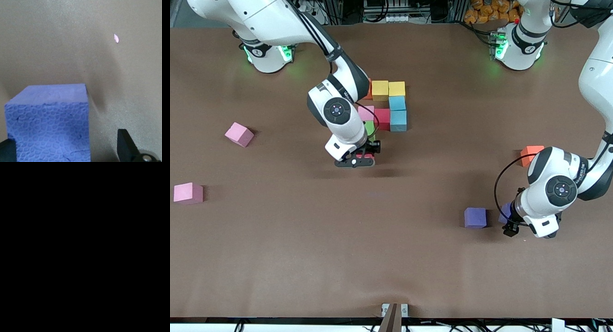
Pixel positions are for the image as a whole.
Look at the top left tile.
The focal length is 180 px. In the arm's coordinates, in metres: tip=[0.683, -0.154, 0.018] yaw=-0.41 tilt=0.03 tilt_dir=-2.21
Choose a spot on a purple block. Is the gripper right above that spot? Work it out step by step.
Purple block: at (51, 130)
Going straight down, the gripper lands at: (66, 137)
Gap right in the image ≈ -0.007 m
Gap up in the image ≈ 0.026 m
Image right, in the arm's axes = (cos(yaw), sin(yaw)) = (cos(-0.41), sin(-0.41)) = (0.917, -0.399)
Image up, in the arm's axes = (-sin(yaw), cos(yaw)) = (0.399, 0.917)
Move = gap right × image right + gap up × image up = -0.007 × (0.917, -0.399) + 0.026 × (0.399, 0.917) = (0.004, 0.027) m
Target = tip + move = (0.683, -0.154) + (0.004, 0.027) = (0.687, -0.127) m
Length of the move = √(0.004² + 0.027²) = 0.027 m
Lined up (within 0.02 m)? 0.027 ≥ 0.02, so no
